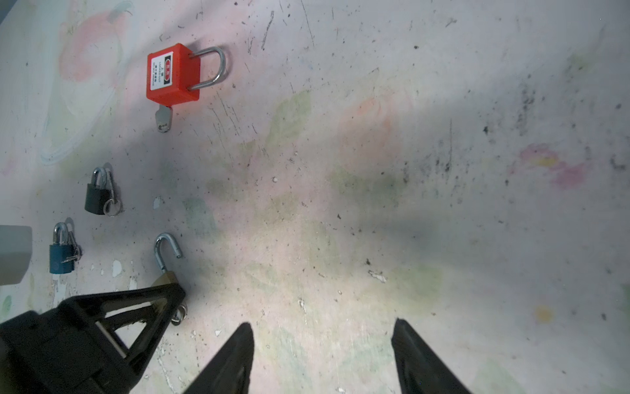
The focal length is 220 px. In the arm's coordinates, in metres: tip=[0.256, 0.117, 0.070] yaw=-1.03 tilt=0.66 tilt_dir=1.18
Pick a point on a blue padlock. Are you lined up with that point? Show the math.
Blue padlock: at (61, 259)
Spot straight below the gripper: (355, 291)
Gap right in the image ≈ -0.380 m
Gap up in the image ≈ -0.002 m
Image right, in the arm's axes = (cos(yaw), sin(yaw)) = (cos(-1.03), sin(-1.03)) = (0.515, -0.857)
Image up, in the arm's axes = (-sin(yaw), cos(yaw)) = (0.857, 0.515)
Move = gap right × image right + gap up × image up = -0.380 × (0.515, -0.857) + (-0.002) × (0.857, 0.515) = (-0.197, 0.325) m
Goal = tip + move = (0.256, 0.117) + (-0.197, 0.325) = (0.059, 0.442) m
Distance to move = √((-0.197)² + 0.325²) = 0.380 m
Lined up (within 0.02 m)? 0.380 ≥ 0.02, so no
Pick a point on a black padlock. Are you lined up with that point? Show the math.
Black padlock: at (97, 198)
Spot straight below the gripper: (355, 291)
Gap right in the image ≈ -0.296 m
Gap up in the image ≈ 0.070 m
Image right, in the arm's axes = (cos(yaw), sin(yaw)) = (cos(-1.03), sin(-1.03)) = (0.515, -0.857)
Image up, in the arm's axes = (-sin(yaw), cos(yaw)) = (0.857, 0.515)
Move = gap right × image right + gap up × image up = -0.296 × (0.515, -0.857) + 0.070 × (0.857, 0.515) = (-0.092, 0.290) m
Goal = tip + move = (0.256, 0.117) + (-0.092, 0.290) = (0.164, 0.407) m
Distance to move = √((-0.092)² + 0.290²) = 0.304 m
Lined up (within 0.02 m)? 0.304 ≥ 0.02, so no
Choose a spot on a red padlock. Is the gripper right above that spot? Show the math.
Red padlock: at (171, 75)
Spot straight below the gripper: (355, 291)
Gap right in the image ≈ -0.152 m
Gap up in the image ≈ 0.162 m
Image right, in the arm's axes = (cos(yaw), sin(yaw)) = (cos(-1.03), sin(-1.03)) = (0.515, -0.857)
Image up, in the arm's axes = (-sin(yaw), cos(yaw)) = (0.857, 0.515)
Move = gap right × image right + gap up × image up = -0.152 × (0.515, -0.857) + 0.162 × (0.857, 0.515) = (0.061, 0.214) m
Goal = tip + move = (0.256, 0.117) + (0.061, 0.214) = (0.317, 0.331) m
Distance to move = √(0.061² + 0.214²) = 0.223 m
Lined up (within 0.02 m)? 0.223 ≥ 0.02, so no
